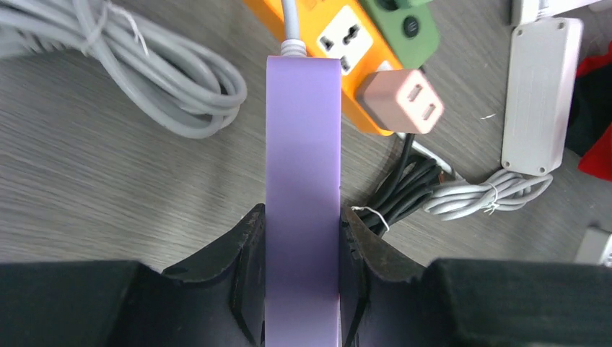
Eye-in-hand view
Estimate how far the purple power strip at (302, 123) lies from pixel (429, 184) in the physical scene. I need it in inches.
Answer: 8.4
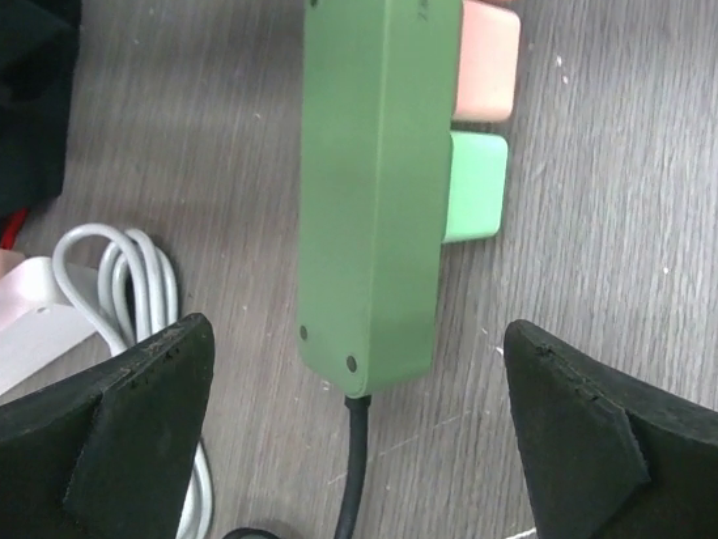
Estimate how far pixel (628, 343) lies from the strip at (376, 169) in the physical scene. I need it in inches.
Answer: 5.1
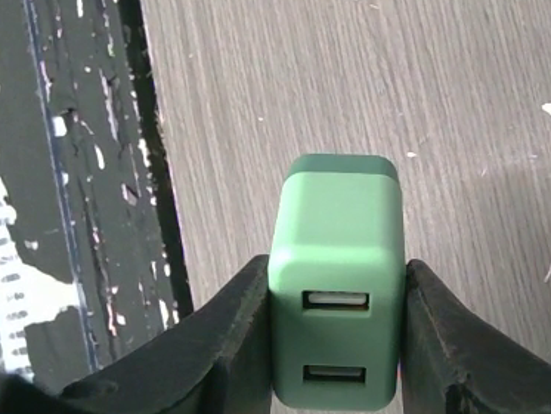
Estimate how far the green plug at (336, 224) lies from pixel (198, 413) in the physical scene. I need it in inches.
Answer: 2.3
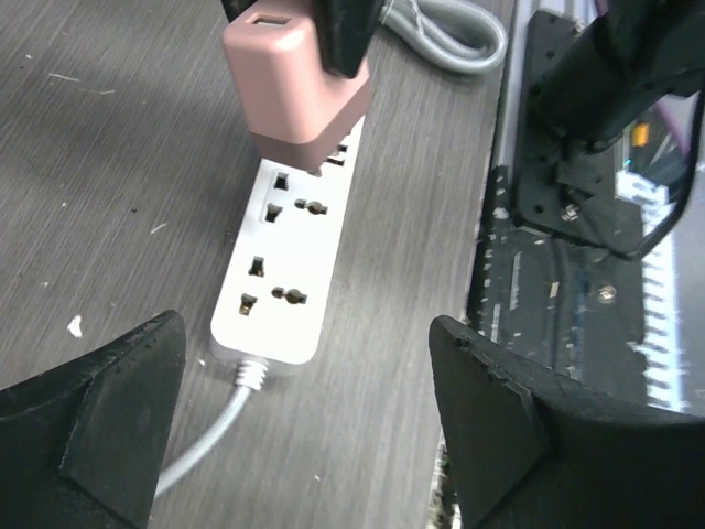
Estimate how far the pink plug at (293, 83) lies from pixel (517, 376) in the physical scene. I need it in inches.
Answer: 3.6
